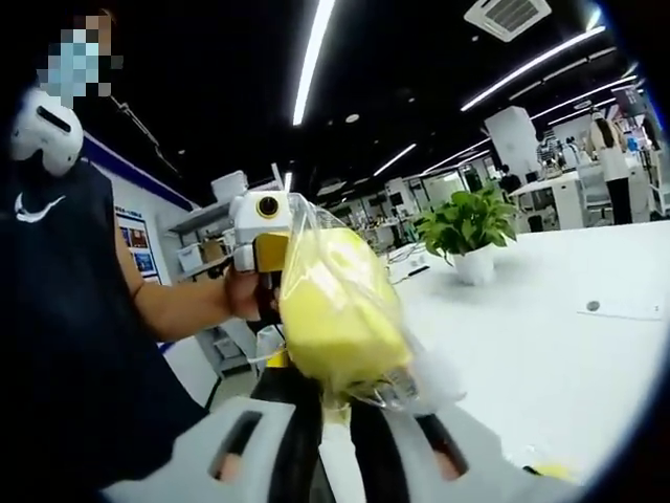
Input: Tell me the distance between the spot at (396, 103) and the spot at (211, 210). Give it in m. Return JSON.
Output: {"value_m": 3.21}
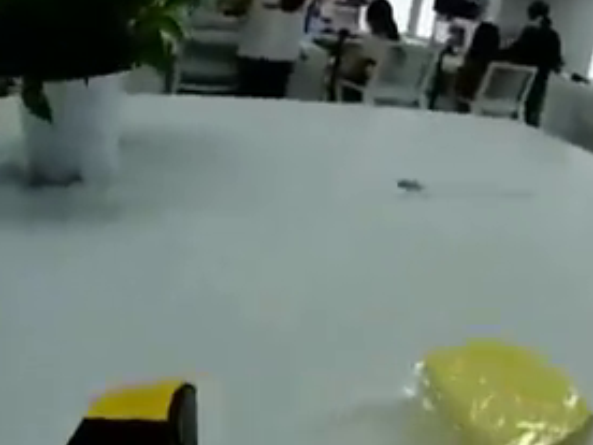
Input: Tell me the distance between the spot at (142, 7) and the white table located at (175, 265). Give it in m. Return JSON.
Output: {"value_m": 0.32}
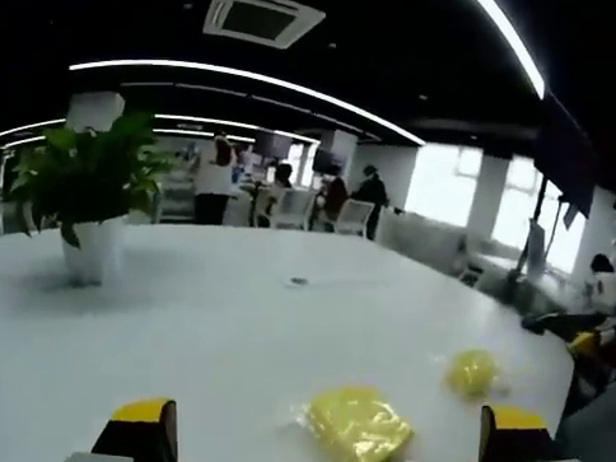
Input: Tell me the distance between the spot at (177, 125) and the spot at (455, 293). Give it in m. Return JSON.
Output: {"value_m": 6.92}
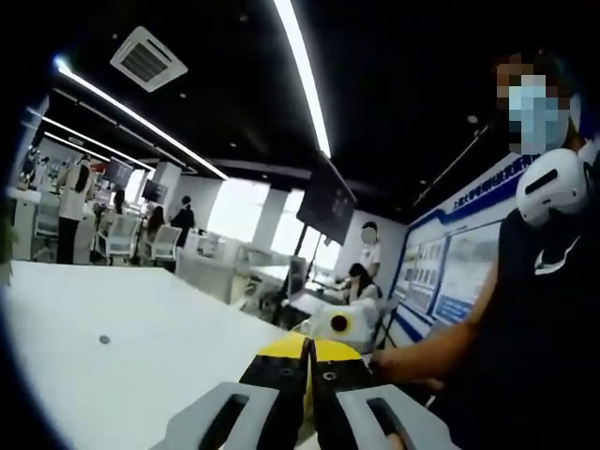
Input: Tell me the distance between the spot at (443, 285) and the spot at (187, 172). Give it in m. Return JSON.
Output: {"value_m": 7.39}
